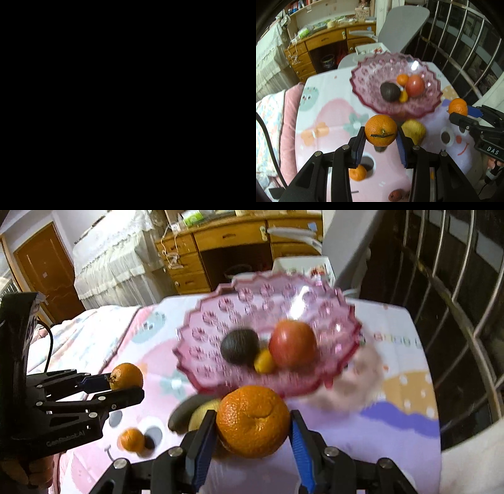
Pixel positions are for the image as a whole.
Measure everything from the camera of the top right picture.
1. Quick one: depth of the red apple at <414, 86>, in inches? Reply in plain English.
The red apple at <414, 86> has a depth from the camera of 9.7 in.
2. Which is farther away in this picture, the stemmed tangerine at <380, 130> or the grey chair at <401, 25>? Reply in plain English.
Depth comparison of the stemmed tangerine at <380, 130> and the grey chair at <401, 25>: the farther is the grey chair.
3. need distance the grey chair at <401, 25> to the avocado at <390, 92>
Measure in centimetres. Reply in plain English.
A string stretched from the grey chair at <401, 25> to the avocado at <390, 92> would measure 52.4 cm.
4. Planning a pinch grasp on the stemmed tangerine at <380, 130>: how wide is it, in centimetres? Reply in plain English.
The span of the stemmed tangerine at <380, 130> from edge to edge is 3.8 cm.
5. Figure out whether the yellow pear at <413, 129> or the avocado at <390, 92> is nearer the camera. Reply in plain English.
Between the avocado at <390, 92> and the yellow pear at <413, 129>, the one closer to the camera is the yellow pear.
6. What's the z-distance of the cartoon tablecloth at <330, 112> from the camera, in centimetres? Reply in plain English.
In camera coordinates, the cartoon tablecloth at <330, 112> has a depth of 26.4 cm.
